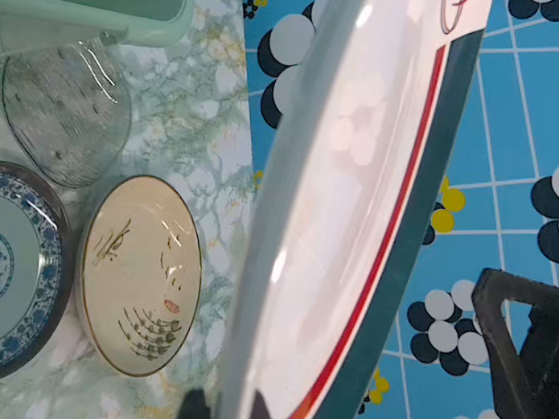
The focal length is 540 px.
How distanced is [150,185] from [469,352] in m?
0.451

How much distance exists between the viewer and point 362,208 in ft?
0.553

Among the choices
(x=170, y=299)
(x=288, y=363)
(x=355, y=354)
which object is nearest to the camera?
(x=288, y=363)

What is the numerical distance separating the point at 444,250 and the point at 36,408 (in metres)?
0.519

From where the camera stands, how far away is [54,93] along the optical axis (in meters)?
0.477

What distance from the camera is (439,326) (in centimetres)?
75.9

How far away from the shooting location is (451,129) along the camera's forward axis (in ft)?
0.707

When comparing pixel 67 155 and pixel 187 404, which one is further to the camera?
pixel 67 155

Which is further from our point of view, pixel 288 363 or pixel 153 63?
pixel 153 63

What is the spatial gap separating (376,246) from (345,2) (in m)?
0.136

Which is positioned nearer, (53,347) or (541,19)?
(53,347)

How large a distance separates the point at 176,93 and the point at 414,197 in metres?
0.492

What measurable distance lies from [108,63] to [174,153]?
138 millimetres

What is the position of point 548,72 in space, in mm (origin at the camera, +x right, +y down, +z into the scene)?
(329, -162, 690)

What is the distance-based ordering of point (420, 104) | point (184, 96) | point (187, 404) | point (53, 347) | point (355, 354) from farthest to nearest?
point (184, 96) → point (53, 347) → point (355, 354) → point (420, 104) → point (187, 404)

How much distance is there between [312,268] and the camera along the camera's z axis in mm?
146

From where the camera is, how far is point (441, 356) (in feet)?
2.491

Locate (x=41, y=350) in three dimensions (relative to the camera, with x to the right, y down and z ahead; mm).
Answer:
(-202, 109, 464)

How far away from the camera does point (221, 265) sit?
0.717m

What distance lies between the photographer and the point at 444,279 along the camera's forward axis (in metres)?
0.754

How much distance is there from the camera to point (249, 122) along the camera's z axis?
871 mm

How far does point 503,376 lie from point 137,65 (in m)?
0.463

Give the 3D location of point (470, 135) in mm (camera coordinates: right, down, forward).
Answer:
(246, -96, 733)
